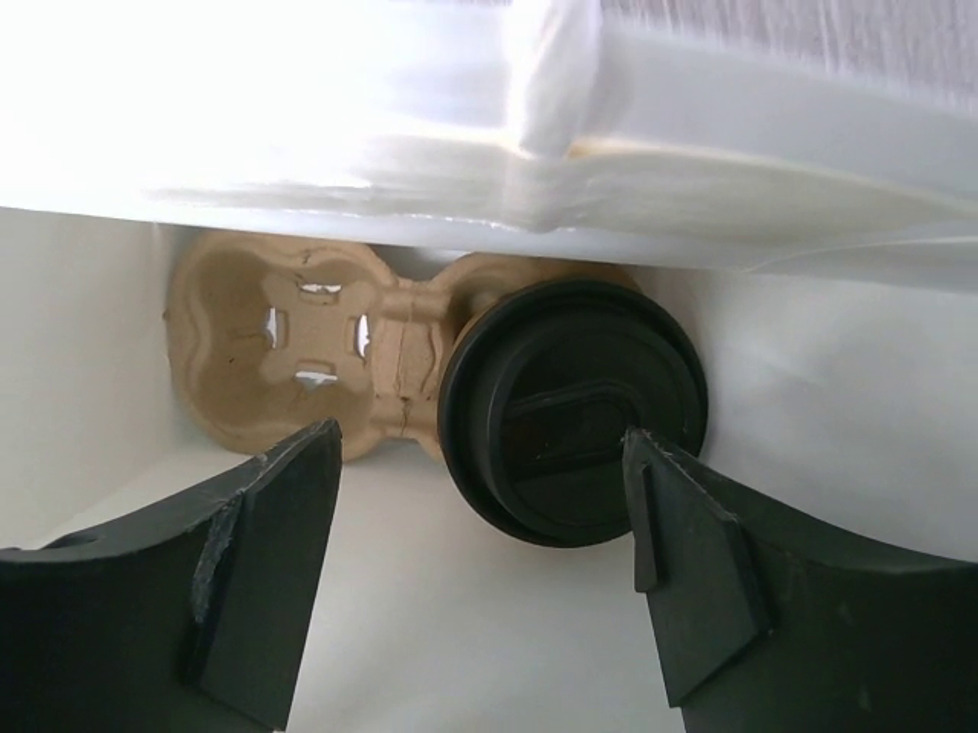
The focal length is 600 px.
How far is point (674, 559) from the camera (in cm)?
10.9
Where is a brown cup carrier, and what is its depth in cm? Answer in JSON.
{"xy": [294, 332], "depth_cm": 30.8}
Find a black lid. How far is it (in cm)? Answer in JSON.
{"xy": [575, 362], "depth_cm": 18.3}
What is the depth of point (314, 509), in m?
0.126
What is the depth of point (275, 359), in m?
0.311
